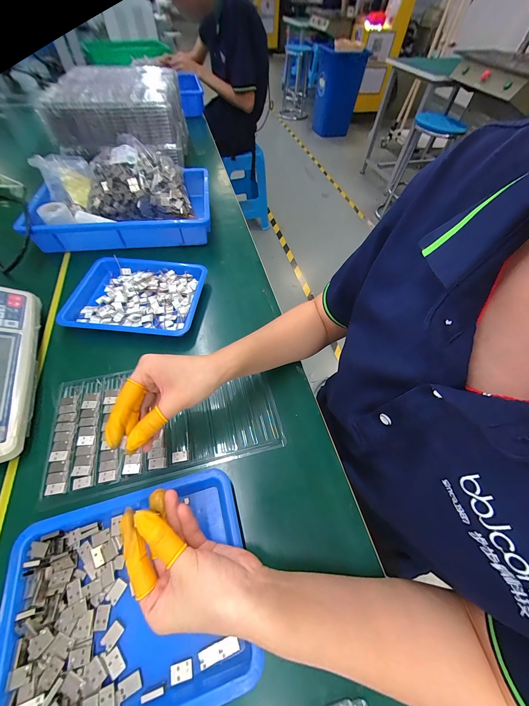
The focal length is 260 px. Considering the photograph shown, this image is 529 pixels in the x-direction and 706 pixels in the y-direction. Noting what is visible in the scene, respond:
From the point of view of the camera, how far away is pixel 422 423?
191mm

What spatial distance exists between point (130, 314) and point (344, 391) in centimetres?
37.1

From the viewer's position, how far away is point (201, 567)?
0.669 ft

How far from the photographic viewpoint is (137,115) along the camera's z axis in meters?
0.618

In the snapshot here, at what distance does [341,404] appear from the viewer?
29.5 centimetres

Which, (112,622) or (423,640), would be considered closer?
(423,640)

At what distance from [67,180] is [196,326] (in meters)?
0.492

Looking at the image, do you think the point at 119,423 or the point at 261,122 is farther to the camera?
the point at 261,122

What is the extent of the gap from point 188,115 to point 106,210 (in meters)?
0.743

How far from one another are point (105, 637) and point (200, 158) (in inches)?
43.16

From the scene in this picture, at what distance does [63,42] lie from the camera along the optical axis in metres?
1.009

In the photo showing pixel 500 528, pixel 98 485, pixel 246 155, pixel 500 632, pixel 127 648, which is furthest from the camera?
pixel 246 155

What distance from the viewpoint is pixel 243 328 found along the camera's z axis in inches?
18.10

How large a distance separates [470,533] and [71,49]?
1.858 meters

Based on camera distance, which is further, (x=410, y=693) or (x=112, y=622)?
(x=112, y=622)

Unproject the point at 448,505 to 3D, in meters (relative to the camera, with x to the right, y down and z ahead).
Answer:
(0.130, 0.108, 0.181)

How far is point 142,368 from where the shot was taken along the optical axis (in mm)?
246

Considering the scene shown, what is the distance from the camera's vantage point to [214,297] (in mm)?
484

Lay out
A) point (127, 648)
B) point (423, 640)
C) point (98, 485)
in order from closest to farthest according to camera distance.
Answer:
point (423, 640) < point (127, 648) < point (98, 485)

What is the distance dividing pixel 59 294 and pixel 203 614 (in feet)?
2.141

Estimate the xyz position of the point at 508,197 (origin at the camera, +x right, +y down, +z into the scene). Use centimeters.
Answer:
(13.5, -8.6, 14.2)

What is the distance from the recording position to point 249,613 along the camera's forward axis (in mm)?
189

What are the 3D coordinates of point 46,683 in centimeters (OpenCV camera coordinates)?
(-18.1, 27.4, 21.3)
